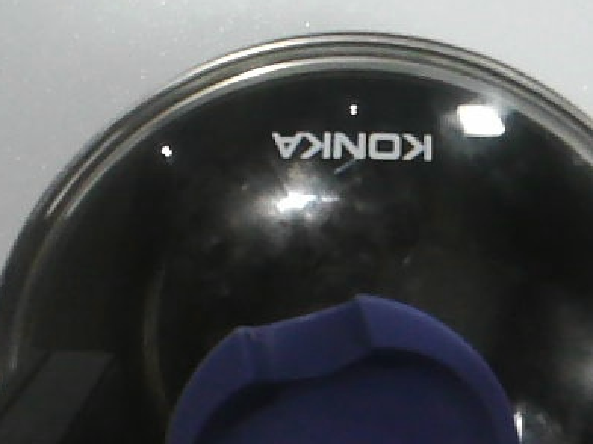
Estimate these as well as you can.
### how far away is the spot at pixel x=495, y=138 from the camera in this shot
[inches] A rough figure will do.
approximately 6 inches

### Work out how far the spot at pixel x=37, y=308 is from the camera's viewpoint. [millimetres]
approximately 182 millimetres

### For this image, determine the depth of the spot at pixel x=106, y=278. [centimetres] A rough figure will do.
approximately 18 centimetres

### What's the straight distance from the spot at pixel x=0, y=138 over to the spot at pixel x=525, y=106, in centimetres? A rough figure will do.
approximately 19 centimetres

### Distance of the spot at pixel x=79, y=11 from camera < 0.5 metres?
yes

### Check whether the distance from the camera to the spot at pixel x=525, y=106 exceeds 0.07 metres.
yes

